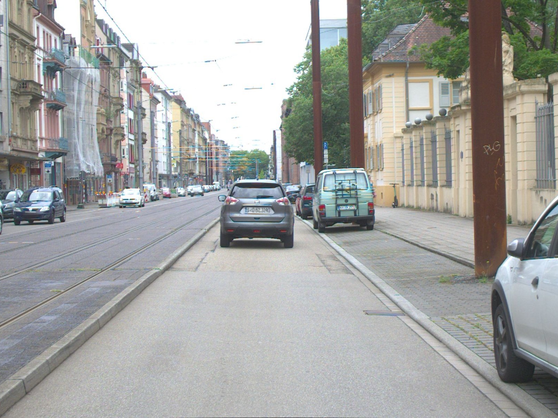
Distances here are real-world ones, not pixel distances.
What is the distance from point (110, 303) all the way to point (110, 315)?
1497mm

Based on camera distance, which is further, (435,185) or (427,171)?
(427,171)

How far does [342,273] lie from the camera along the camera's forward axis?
21277mm

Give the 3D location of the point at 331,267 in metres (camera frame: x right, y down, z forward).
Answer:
(0.99, 1.10, 22.70)

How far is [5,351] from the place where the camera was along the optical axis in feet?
33.6

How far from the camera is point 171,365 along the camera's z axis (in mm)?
10132

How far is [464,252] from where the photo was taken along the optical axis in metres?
23.8

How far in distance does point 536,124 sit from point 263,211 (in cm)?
906

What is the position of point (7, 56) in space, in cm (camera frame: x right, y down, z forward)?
(-1723, -963, 7562)

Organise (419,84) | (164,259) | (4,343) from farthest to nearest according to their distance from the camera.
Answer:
1. (419,84)
2. (164,259)
3. (4,343)

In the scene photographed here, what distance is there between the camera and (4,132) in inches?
2924

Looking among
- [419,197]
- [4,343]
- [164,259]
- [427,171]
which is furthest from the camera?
[419,197]

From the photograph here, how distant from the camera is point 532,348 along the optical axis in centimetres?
859

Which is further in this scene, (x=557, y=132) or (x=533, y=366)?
(x=557, y=132)

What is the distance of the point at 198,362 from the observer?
34.5 ft

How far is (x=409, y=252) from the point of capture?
2609 cm

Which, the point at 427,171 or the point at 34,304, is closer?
the point at 34,304

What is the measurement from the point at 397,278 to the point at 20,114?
6297 centimetres

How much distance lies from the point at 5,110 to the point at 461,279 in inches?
2363

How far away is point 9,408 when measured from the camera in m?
7.87

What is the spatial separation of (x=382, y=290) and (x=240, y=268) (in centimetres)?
439

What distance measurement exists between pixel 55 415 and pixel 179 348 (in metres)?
3.43

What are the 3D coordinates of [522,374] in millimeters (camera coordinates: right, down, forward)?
(1846, 1248, 9068)
